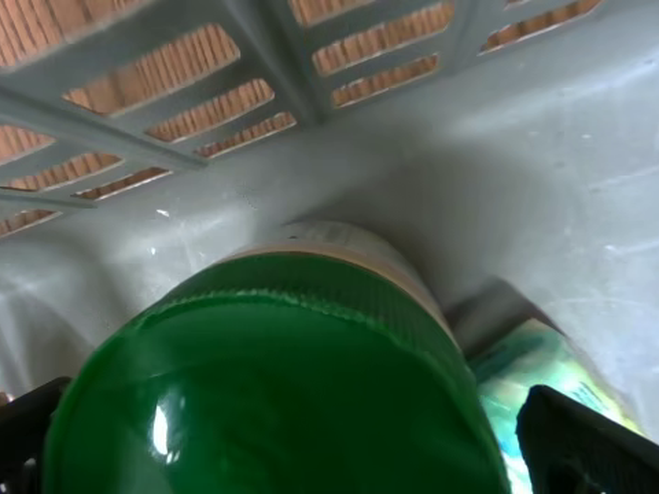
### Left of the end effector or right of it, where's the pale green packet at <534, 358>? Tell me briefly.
Going by the photo, right.

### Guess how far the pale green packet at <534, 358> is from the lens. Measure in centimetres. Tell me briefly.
13 centimetres, roughly.

